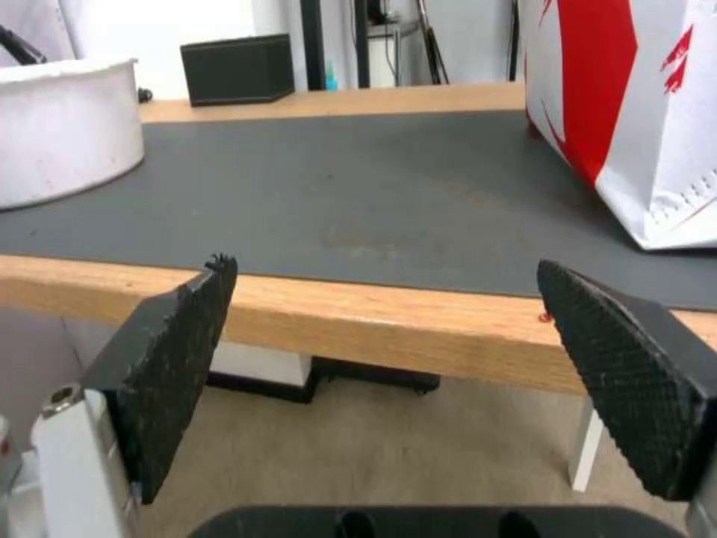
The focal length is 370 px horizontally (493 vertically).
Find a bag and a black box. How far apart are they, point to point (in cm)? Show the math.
Bag: pixel (621, 72), depth ≈ 21.1 cm
Black box: pixel (250, 69), depth ≈ 73.9 cm
Difference in the image plane ≈ 43.3 cm
Depth difference = 73.9 - 21.1 = 52.8 cm
Total distance = √(difference in the image plane² + depth difference²) = √(43.3² + 52.8²) = 68.3 cm
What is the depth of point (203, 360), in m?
0.10
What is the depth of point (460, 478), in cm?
103.2
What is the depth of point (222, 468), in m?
1.11
